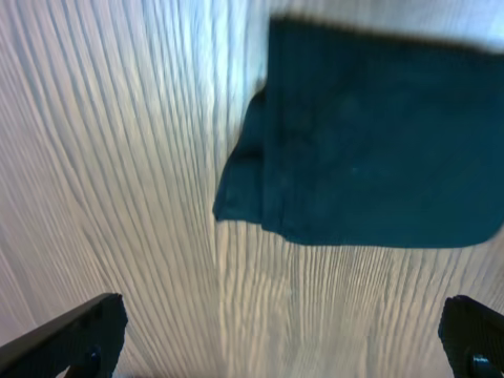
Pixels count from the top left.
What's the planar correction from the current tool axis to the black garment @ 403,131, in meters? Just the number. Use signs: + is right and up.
0.073, 0.016
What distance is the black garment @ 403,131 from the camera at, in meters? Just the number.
0.208
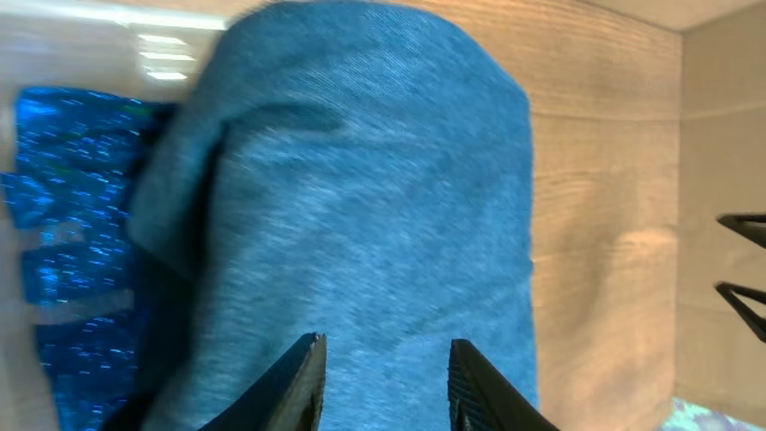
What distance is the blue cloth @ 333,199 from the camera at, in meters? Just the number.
0.187
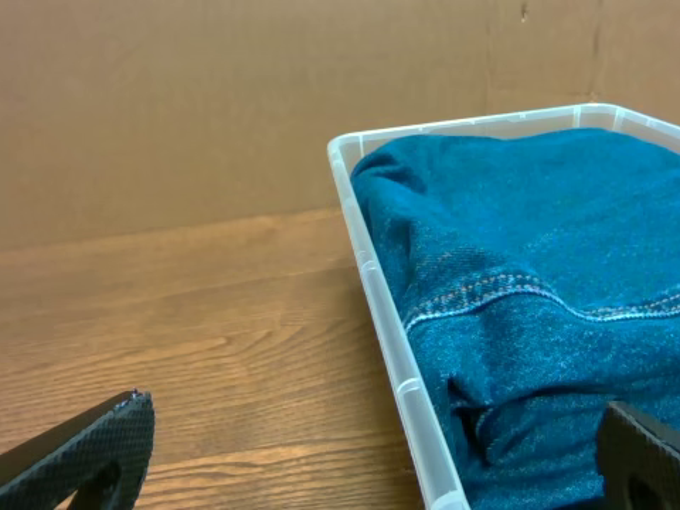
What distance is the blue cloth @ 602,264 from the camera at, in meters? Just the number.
0.226
